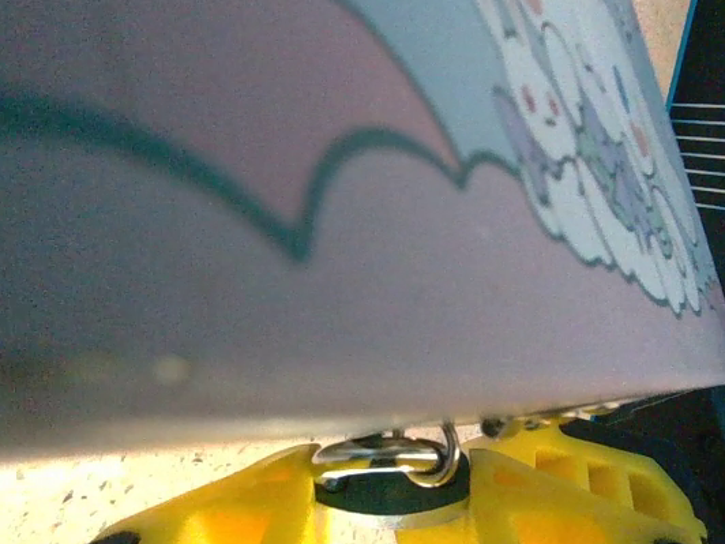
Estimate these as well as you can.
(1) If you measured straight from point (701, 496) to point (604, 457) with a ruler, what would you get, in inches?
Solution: around 1.2 in
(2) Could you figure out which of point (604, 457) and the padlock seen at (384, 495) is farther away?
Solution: point (604, 457)
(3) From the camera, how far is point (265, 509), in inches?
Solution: around 2.8 in
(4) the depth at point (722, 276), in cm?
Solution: around 56.8 cm
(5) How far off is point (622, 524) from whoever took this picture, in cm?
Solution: around 6.3 cm
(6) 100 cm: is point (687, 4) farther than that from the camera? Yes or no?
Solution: no
